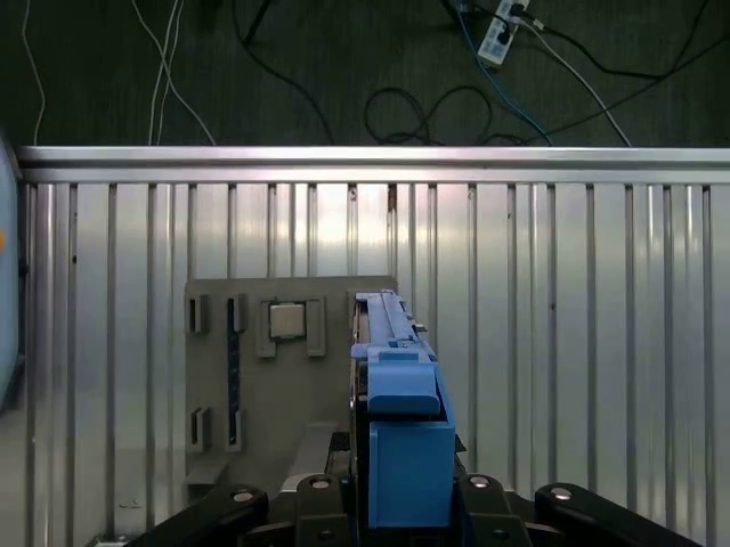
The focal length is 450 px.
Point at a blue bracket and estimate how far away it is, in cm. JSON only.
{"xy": [412, 447], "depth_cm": 11.2}
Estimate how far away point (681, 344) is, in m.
0.45
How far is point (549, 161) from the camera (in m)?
0.45
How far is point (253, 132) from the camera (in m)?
1.29
